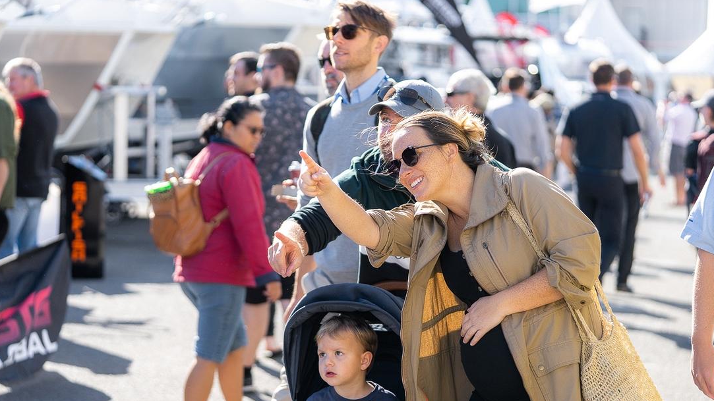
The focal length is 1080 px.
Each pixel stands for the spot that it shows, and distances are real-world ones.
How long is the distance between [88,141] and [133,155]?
1314 millimetres

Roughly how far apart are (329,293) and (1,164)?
4.24 m

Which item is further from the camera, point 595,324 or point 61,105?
point 61,105

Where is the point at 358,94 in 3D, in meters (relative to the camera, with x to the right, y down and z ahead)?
(0.01, -0.43, 4.36)

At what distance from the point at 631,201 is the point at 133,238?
6.56 metres

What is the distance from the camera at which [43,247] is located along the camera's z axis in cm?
665

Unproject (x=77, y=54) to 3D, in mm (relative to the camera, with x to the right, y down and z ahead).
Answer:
(-3543, -1855, 13702)

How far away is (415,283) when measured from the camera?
317 cm

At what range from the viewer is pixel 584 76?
112 feet

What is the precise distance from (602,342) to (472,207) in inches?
21.3

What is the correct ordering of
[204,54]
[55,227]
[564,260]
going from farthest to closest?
[204,54] > [55,227] > [564,260]

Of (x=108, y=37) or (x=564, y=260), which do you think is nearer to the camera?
(x=564, y=260)

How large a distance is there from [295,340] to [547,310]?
0.99 metres

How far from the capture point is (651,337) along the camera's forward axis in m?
8.16

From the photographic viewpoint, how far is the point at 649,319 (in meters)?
8.90

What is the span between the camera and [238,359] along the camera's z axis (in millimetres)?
5432

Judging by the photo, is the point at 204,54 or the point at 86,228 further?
the point at 204,54

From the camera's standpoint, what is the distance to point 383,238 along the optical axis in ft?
10.7

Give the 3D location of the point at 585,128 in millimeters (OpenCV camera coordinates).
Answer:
(1922, -611, 9047)

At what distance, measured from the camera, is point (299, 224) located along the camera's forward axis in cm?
334

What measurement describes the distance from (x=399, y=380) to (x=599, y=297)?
0.76 m

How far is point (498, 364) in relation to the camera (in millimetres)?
3070

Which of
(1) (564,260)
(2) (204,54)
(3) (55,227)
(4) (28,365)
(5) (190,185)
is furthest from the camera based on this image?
(2) (204,54)
